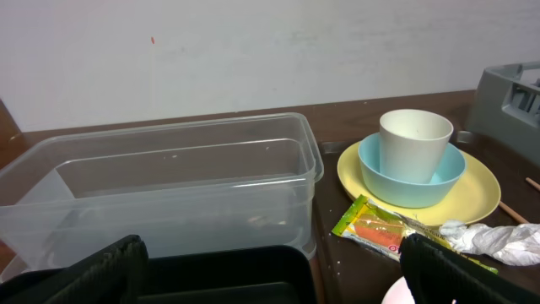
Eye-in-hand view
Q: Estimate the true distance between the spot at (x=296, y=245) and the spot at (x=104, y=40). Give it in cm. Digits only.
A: 49.8
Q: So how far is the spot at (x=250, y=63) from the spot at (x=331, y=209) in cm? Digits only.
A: 34.2
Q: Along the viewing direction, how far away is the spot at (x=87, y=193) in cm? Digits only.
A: 37.7
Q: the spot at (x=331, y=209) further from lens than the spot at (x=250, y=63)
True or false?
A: False.
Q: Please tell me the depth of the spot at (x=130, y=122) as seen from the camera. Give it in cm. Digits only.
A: 58.5
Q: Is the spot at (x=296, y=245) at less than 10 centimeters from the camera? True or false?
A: False.
